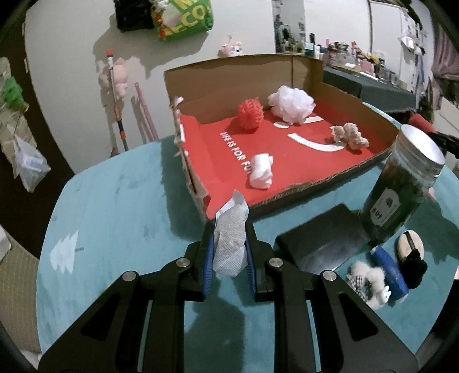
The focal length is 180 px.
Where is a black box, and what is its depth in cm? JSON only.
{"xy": [321, 238], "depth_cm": 10.2}
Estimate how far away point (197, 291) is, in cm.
6.4
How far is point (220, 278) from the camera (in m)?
0.151
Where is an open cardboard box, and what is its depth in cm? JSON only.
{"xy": [287, 197], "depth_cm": 17.4}
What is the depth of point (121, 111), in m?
0.936
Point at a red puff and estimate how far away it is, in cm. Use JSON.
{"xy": [250, 114], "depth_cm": 29.1}
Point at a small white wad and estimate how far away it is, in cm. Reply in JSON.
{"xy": [260, 171], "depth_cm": 21.4}
